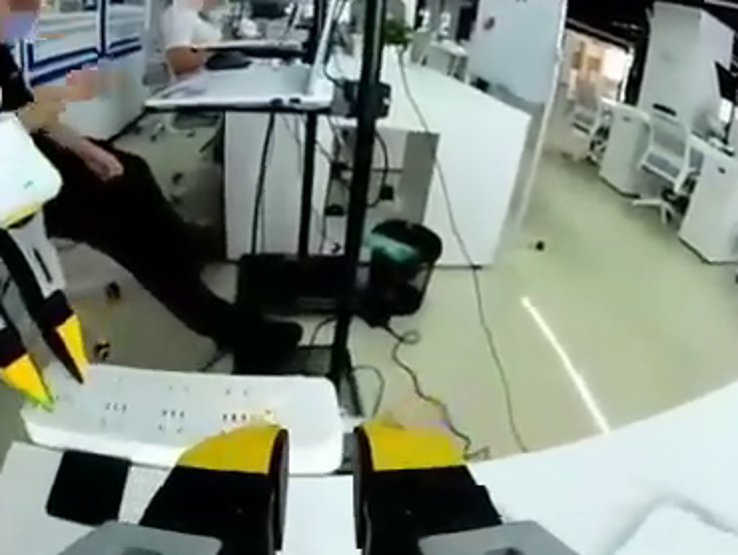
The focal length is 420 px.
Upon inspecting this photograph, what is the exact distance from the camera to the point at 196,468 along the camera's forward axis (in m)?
0.083

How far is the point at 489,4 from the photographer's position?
2094 mm

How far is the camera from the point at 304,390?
29.5 cm

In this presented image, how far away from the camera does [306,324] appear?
1.490m

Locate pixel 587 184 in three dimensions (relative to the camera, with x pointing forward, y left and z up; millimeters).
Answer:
(3429, -2029, 793)

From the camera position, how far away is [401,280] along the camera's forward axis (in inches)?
60.63

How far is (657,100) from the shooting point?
407.2cm

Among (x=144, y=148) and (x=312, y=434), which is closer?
(x=312, y=434)

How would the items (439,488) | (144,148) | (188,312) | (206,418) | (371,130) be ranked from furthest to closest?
(144,148) > (188,312) > (371,130) > (206,418) > (439,488)

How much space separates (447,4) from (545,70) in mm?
3399

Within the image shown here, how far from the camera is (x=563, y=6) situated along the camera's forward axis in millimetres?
1471

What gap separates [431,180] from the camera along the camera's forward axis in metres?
1.647

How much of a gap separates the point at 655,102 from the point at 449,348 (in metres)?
4.919

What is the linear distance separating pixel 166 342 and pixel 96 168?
634mm

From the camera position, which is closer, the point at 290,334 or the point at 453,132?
the point at 290,334

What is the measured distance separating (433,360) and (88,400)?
4.177 feet

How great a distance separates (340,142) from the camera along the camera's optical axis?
151.4cm

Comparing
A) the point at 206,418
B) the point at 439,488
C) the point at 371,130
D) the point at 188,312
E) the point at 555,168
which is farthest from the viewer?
the point at 555,168

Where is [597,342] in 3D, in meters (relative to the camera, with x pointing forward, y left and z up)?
(1.609, -0.986, -0.295)

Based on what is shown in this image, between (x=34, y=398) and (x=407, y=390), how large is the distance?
46.14 inches

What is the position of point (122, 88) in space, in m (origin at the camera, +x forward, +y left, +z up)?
(2.832, 2.052, 1.568)

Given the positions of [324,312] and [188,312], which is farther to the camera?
[324,312]

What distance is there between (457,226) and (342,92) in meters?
1.260
